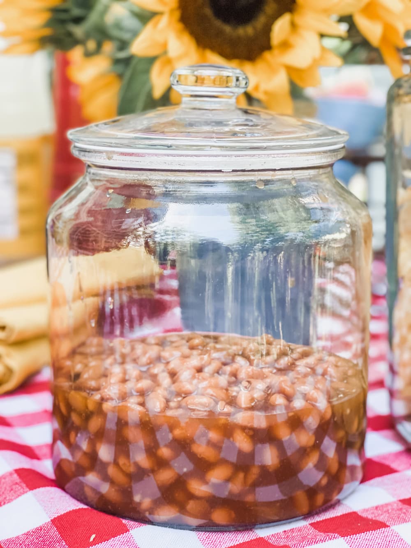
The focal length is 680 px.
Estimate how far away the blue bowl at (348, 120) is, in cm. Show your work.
Endpoints: (317, 116), (385, 116)
True size ≈ 10.4 cm
Size in pixels = 385 − 317 = 68 px
Depth = focal length × true size ÷ size in pixels = 680 × 10.4 ÷ 68 = 104.0 cm
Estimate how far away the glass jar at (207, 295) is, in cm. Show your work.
Endpoints: (207, 64), (207, 528)
True size ≈ 32.8 cm
Size in pixels = 528 − 64 = 464 px
Depth = focal length × true size ÷ size in pixels = 680 × 32.8 ÷ 464 = 48.1 cm
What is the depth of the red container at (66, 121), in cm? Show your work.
Endpoints: (62, 52), (61, 194)
True size ≈ 22.2 cm
Size in pixels = √((62 − 61)² + (194 − 52)²) = 142 px
Depth = focal length × true size ÷ size in pixels = 680 × 22.2 ÷ 142 = 106.3 cm
